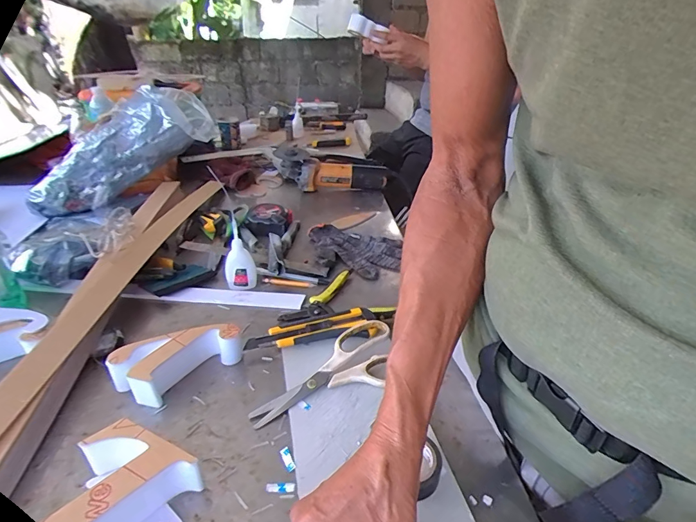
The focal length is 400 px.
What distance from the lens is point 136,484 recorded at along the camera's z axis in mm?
315

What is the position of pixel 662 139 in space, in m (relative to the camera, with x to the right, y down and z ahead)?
(0.137, -0.053, 0.176)

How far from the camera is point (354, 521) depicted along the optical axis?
0.824 feet

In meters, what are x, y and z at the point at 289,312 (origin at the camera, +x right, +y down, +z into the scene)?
(-0.082, 0.073, 0.569)

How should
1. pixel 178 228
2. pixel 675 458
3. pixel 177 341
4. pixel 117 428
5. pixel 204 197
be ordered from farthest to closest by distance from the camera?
1. pixel 204 197
2. pixel 178 228
3. pixel 177 341
4. pixel 117 428
5. pixel 675 458

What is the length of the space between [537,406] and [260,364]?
0.317 meters

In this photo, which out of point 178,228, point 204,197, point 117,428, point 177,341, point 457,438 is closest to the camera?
point 117,428

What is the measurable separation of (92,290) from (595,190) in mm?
563

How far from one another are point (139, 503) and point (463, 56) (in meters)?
0.411

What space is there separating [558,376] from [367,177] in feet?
2.608

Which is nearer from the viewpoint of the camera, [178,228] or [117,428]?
[117,428]

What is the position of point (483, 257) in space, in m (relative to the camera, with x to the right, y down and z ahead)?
(0.118, -0.003, 0.352)

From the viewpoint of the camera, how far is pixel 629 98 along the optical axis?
0.180 metres

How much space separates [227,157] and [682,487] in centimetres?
108.8

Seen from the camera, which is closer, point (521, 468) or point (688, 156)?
point (688, 156)

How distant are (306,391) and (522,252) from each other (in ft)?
0.900

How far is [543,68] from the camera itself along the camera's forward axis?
221 mm

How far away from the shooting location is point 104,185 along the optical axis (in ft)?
2.662

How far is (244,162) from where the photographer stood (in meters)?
1.113

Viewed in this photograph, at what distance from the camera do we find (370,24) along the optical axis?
44.28 inches

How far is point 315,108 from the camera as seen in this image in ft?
6.475

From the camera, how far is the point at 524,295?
27.4cm

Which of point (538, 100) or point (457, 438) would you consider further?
point (457, 438)
